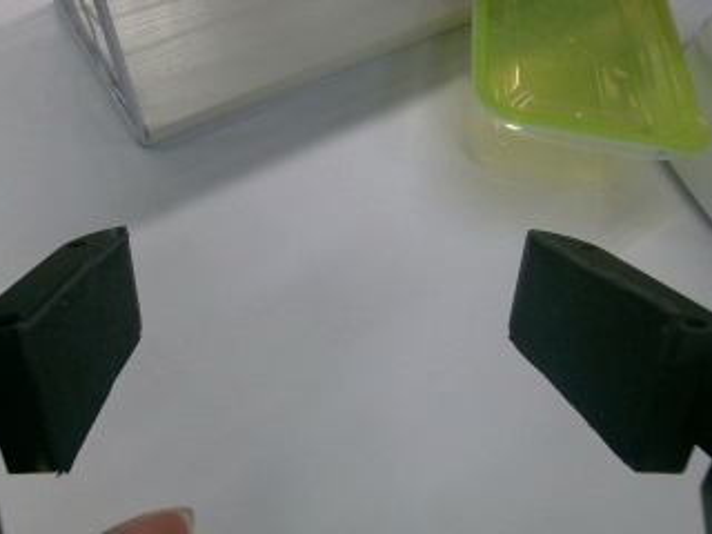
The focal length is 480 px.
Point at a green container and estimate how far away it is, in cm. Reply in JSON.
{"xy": [584, 83], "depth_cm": 24.9}
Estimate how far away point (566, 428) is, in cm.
20.7
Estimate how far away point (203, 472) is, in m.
0.192
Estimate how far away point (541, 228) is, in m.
0.260
